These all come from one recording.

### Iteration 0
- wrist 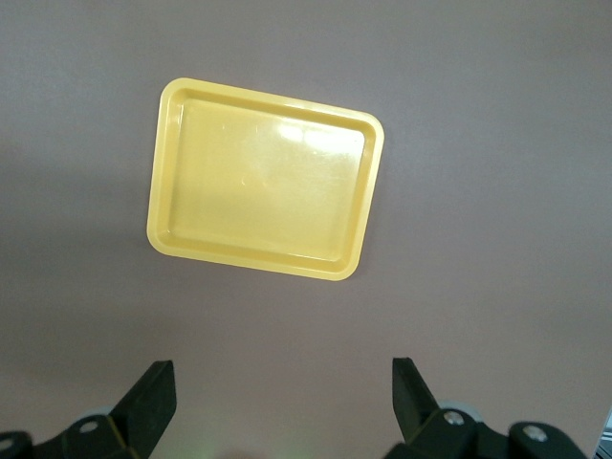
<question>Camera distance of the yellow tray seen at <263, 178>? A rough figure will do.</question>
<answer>59 centimeters.</answer>
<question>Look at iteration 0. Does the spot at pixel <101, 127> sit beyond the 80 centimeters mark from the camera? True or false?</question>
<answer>False.</answer>
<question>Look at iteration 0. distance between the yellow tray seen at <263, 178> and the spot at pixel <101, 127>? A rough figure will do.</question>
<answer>26 centimeters.</answer>

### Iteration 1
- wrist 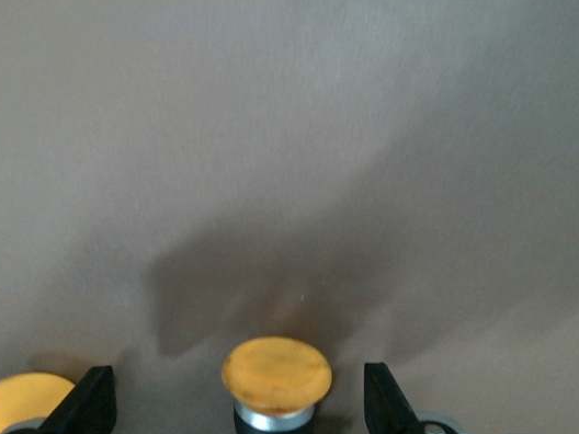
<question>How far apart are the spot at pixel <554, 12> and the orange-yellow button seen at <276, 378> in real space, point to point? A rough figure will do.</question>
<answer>15 centimeters.</answer>
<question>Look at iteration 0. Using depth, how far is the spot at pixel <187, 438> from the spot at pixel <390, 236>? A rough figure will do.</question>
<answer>52 centimeters.</answer>
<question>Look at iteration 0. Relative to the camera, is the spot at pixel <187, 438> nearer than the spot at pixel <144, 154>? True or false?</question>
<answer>False.</answer>
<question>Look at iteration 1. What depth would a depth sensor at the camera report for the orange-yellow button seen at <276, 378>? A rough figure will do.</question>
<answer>14 centimeters.</answer>
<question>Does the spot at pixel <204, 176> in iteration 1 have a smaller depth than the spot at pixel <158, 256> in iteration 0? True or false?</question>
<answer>True.</answer>
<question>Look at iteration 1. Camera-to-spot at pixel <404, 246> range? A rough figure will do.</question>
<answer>16 centimeters.</answer>
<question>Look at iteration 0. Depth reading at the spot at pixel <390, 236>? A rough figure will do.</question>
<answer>62 centimeters.</answer>
